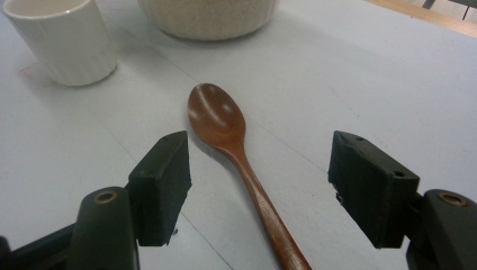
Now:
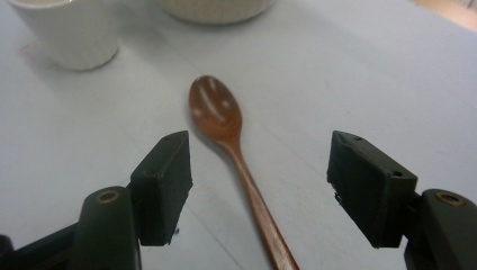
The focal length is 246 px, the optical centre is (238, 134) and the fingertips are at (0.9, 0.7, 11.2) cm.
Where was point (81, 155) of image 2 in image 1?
[72, 168]
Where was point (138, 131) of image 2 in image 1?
[135, 142]
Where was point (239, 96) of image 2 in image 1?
[240, 104]
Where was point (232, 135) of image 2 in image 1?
[235, 140]
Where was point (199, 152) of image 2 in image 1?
[200, 161]
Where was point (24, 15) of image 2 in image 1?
[21, 27]
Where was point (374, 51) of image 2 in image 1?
[376, 57]
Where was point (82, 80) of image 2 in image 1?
[79, 95]
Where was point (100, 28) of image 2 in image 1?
[99, 43]
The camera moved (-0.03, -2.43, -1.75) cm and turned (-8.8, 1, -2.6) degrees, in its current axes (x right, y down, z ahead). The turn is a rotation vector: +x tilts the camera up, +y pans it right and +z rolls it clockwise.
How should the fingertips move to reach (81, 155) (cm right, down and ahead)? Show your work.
Match in image 1: (72, 168)
Lens distortion: small
Without the rotation = (72, 168) rotated by (8.8, -1, 2.6) degrees = (66, 123)
Shift in y = 123 - 155 = -32 px
Pixels from centre = 123 - 134 = -11 px
Depth = (focal length * move down - pixels from centre * move ahead) / shift = (246 * (-2.43) - (-11) * (-1.75)) / (-32) = (-597.78 - 19.25) / (-32) = -617.03 / (-32) = 19.3 cm
Right of the camera = (x - centre x) * depth / focal length = (81 - 238) * 19.3 / 246 = -12.3 cm
Down from the camera = (y - centre y) * depth / focal length = (155 - 134) * 19.3 / 246 = 1.6 cm
From the fingertips = (right, down, depth) - fingertips = (-12.3, 1.6, 19.3) - (0.9, 0.7, 11.2) = (-13.2, 0.9, 8.1) cm
Between the fingers? no
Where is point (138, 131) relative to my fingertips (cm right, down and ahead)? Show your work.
Match in image 1: (135, 142)
Lens distortion: small
Without the rotation = (135, 142) rotated by (8.8, -1, 2.6) degrees = (130, 99)
Shift in y = 99 - 131 = -32 px
Pixels from centre = 99 - 134 = -35 px
Depth = (focal length * move down - pixels from centre * move ahead) / shift = (246 * (-2.43) - (-35) * (-1.75)) / (-32) = (-597.78 - 61.25) / (-32) = -659.03 / (-32) = 20.6 cm
Right of the camera = (x - centre x) * depth / focal length = (138 - 238) * 20.6 / 246 = -8.4 cm
Down from the camera = (y - centre y) * depth / focal length = (131 - 134) * 20.6 / 246 = -0.3 cm
From the fingertips = (right, down, depth) - fingertips = (-8.4, -0.3, 20.6) - (0.9, 0.7, 11.2) = (-9.3, -1.0, 9.4) cm
Between the fingers? no
